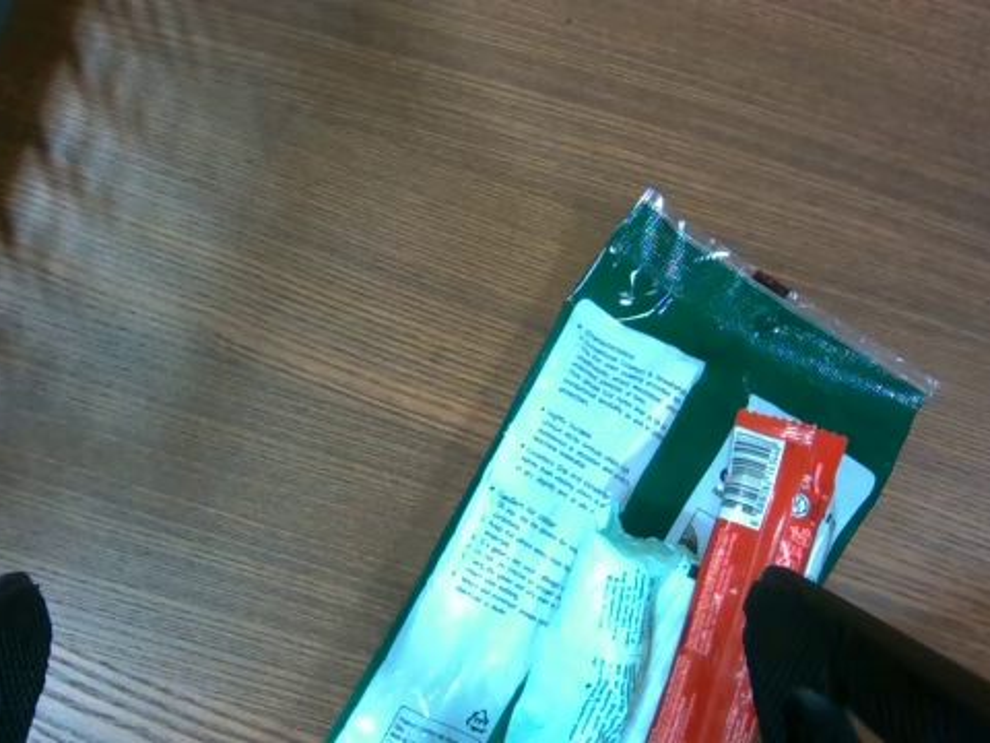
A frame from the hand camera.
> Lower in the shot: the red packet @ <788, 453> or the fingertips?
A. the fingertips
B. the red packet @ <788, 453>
A. the fingertips
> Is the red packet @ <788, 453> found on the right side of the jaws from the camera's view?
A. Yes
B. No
A. Yes
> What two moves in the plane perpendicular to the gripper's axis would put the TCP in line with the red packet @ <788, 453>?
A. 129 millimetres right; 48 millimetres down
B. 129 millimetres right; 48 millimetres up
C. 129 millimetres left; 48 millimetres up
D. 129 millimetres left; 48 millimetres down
A. 129 millimetres right; 48 millimetres down
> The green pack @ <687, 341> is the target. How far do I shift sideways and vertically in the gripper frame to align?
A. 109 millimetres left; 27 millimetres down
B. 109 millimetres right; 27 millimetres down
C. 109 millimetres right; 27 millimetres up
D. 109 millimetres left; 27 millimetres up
B. 109 millimetres right; 27 millimetres down
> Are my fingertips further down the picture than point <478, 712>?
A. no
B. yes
A. no
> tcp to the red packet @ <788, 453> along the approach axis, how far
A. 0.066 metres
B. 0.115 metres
B. 0.115 metres
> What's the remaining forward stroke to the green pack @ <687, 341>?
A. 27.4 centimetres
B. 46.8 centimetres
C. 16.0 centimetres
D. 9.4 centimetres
C. 16.0 centimetres
